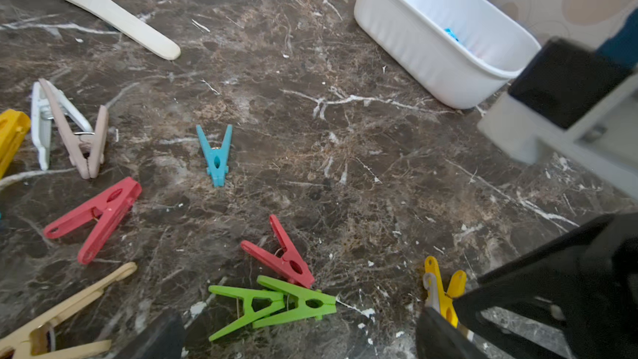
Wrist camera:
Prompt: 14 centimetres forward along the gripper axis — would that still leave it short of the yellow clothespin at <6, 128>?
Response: No.

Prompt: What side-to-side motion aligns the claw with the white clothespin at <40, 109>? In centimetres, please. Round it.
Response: 19 left

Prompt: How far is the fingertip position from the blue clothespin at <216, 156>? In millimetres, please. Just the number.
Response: 143

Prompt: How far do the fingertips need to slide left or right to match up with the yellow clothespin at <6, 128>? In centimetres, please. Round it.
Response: 20 left

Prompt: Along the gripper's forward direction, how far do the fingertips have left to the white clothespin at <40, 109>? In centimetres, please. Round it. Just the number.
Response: 12

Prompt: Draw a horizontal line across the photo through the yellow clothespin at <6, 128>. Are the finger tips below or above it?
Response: Below.

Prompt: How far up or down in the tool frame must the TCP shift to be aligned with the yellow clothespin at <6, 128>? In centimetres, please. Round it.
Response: 4 up

